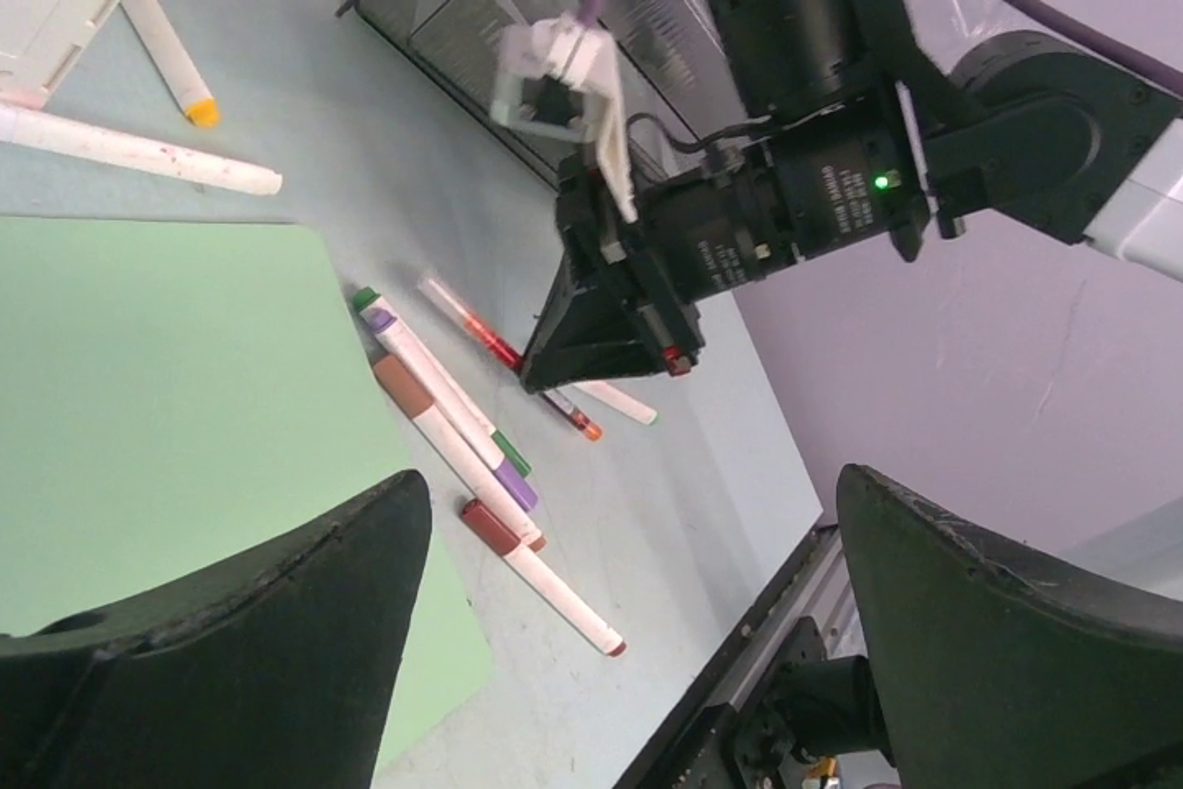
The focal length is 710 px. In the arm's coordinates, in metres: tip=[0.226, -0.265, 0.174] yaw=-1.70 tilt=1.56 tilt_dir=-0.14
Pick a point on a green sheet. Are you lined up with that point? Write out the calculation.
Green sheet: at (166, 419)
Spot straight below the gripper: (221, 644)
Error right in the picture ≈ -0.044 m
Error up in the picture ≈ 0.063 m
Picture right, in the arm's axes = (cos(yaw), sin(yaw)) = (cos(-1.70), sin(-1.70)) = (-0.129, -0.992)
Picture up, in the arm's axes = (-sin(yaw), cos(yaw)) = (0.992, -0.129)
Move = error right × picture right + error up × picture up = -0.044 × (-0.129, -0.992) + 0.063 × (0.992, -0.129) = (0.068, 0.036) m
New position = tip + move = (0.226, -0.265) + (0.068, 0.036) = (0.294, -0.229) m
Length of the move = √(0.068² + 0.036²) = 0.077 m
Lined up (within 0.02 m)? 0.077 ≥ 0.02, so no
